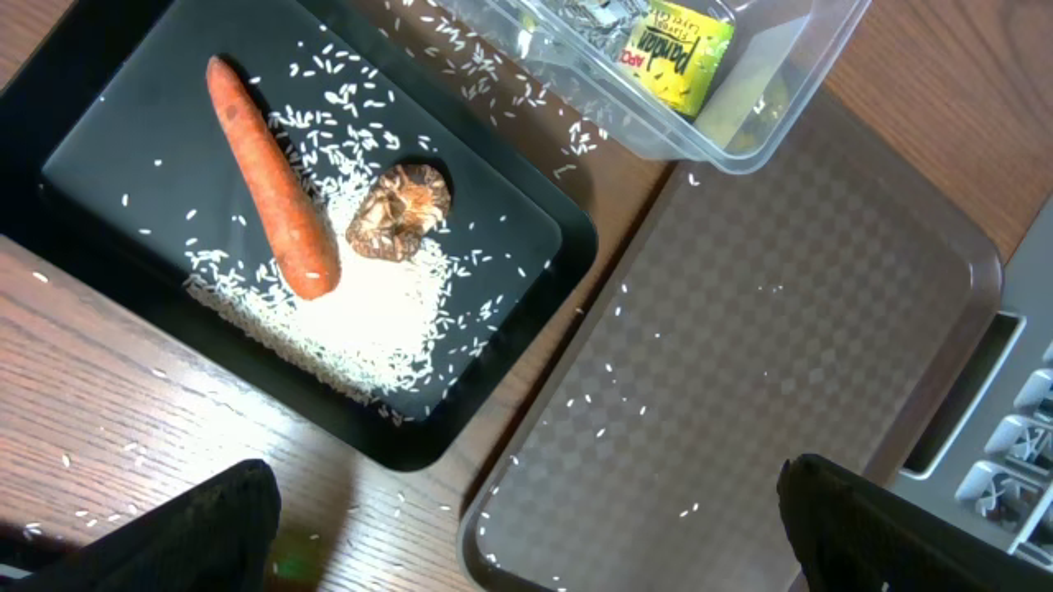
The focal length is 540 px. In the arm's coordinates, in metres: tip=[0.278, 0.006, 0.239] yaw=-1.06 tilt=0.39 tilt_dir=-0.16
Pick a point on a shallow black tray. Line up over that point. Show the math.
Shallow black tray: at (104, 101)
Going straight down, the gripper lands at: (431, 291)
Offset right in the image ≈ -0.167 m
Offset up in the image ≈ 0.104 m
Image right, in the arm's axes = (cos(yaw), sin(yaw)) = (cos(-1.06), sin(-1.06)) = (0.489, -0.872)
Image up, in the arm's axes = (-sin(yaw), cos(yaw)) = (0.872, 0.489)
Move = offset right × image right + offset up × image up = -0.167 × (0.489, -0.872) + 0.104 × (0.872, 0.489) = (0.009, 0.196) m
Target = tip + move = (0.278, 0.006) + (0.009, 0.196) = (0.287, 0.202) m
Distance to move = √(0.009² + 0.196²) = 0.196 m
Lined up already (within 0.02 m)? 0.196 ≥ 0.02, so no
